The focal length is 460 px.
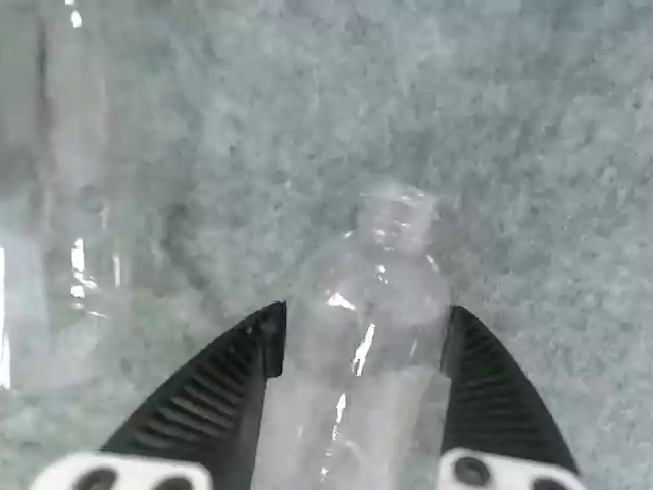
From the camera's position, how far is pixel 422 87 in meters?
0.127

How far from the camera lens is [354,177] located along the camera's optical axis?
0.132 m

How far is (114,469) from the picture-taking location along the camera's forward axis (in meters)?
0.073

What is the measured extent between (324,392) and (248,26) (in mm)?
107

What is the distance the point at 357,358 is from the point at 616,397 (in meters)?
0.095

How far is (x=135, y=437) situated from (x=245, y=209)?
0.068 m

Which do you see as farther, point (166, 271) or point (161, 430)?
point (166, 271)

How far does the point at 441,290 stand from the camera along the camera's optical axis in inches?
5.64

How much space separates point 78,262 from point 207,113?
0.057 meters

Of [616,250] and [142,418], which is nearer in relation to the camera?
[142,418]

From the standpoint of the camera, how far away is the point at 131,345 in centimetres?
14.2

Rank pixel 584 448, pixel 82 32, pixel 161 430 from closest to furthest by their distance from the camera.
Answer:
pixel 161 430 → pixel 82 32 → pixel 584 448

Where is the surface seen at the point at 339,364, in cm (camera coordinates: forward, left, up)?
(14.0, -0.1, -3.6)

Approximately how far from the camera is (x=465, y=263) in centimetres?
14.2

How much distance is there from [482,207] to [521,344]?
0.049 meters

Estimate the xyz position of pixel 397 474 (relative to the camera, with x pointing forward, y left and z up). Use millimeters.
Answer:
(159, -21, -79)

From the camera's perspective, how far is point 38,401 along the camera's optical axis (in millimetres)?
145

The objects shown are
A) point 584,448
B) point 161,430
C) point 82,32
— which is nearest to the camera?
point 161,430

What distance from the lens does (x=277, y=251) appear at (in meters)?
0.137

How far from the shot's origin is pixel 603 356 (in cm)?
15.5

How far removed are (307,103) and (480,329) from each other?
0.249 feet

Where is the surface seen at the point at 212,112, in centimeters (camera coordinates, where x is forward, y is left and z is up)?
(12.5, 3.3, 3.6)

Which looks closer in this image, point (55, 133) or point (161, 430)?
point (161, 430)
